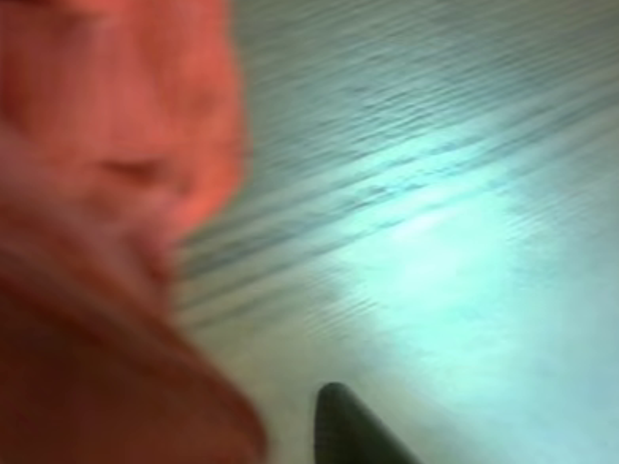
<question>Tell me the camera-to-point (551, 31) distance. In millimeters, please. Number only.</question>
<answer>171</answer>
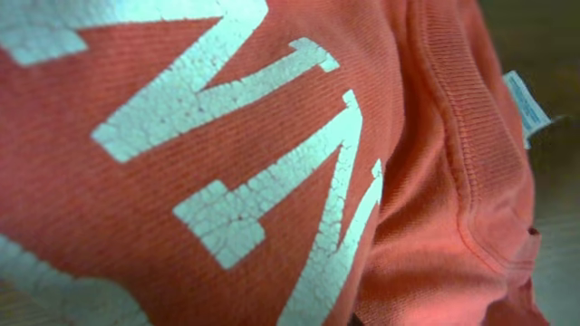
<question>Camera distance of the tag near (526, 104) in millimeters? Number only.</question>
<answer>182</answer>
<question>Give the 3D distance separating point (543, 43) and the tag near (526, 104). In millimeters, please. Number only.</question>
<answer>41</answer>
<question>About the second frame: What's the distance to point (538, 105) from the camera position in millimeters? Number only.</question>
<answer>186</answer>
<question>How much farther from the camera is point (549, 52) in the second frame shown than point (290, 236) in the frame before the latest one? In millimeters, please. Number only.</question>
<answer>25</answer>
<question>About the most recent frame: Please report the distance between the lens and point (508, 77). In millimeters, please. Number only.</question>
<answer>177</answer>
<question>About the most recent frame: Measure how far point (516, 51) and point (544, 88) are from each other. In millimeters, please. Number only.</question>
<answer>32</answer>
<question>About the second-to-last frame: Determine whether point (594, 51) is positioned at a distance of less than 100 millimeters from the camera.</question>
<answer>No</answer>
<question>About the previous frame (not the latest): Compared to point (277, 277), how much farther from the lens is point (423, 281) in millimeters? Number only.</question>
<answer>28</answer>
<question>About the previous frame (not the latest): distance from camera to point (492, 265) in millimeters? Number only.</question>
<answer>205</answer>
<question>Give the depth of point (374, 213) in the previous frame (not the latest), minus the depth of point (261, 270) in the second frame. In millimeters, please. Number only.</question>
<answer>112</answer>
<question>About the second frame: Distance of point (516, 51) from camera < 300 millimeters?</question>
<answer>Yes</answer>
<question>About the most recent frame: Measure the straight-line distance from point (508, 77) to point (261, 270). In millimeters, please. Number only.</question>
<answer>196</answer>
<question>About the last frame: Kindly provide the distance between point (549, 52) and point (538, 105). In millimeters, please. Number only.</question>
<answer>35</answer>
